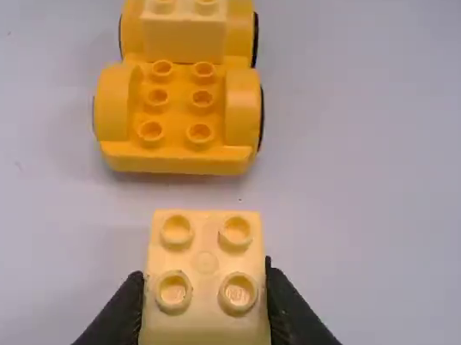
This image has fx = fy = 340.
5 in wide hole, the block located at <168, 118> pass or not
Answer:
yes
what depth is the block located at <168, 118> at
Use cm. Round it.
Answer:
12
